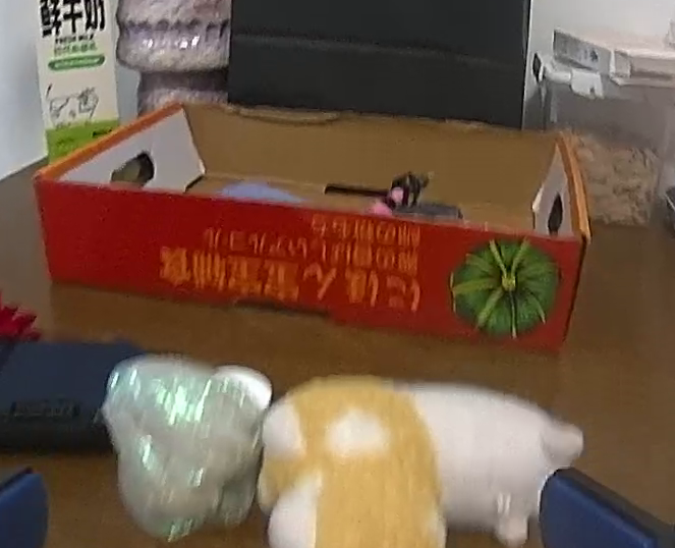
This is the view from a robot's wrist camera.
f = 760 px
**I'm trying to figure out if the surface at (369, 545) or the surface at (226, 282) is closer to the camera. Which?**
surface at (369, 545)

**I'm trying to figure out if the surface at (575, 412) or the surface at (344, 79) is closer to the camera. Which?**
surface at (575, 412)

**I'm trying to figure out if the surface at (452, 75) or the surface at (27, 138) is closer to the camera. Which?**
surface at (452, 75)

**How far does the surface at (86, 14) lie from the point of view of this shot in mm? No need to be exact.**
619

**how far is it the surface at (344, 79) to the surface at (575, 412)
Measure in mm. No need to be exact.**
365

